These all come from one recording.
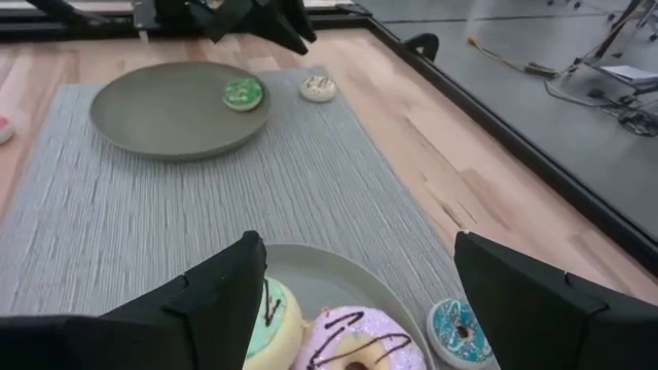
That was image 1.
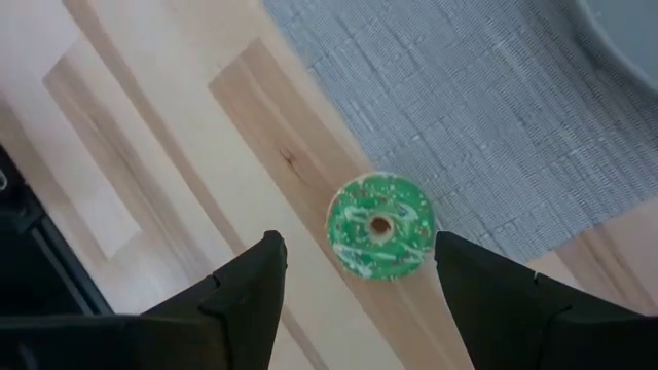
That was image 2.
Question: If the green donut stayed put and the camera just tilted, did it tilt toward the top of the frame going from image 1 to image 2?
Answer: Yes.

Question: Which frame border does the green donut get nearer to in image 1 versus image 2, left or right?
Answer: Left.

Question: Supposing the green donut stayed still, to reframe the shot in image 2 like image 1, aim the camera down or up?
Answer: Down.

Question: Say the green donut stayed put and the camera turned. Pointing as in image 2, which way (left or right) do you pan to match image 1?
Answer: Right.

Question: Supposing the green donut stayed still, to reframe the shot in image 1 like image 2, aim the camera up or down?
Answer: Up.

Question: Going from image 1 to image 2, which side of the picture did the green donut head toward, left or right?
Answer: Right.

